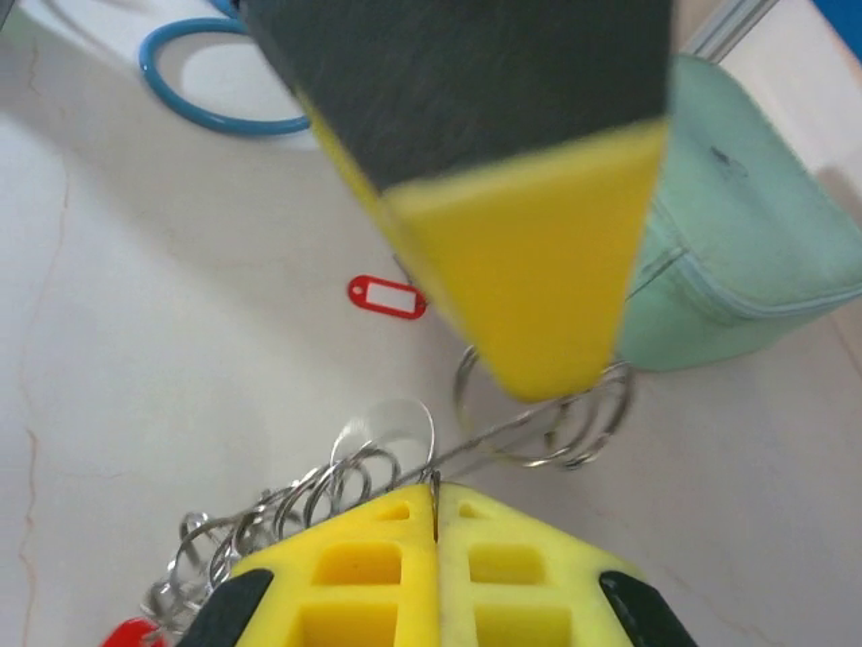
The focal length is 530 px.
How far does the arm still need to advance before the fingertips are even with the mint green case @ (753, 244)?
=> To be level with the mint green case @ (753, 244), the gripper must still advance 26.9 cm.
Need to know: does aligning with the mint green case @ (753, 244) require a leftward move of the jaws?
=> No
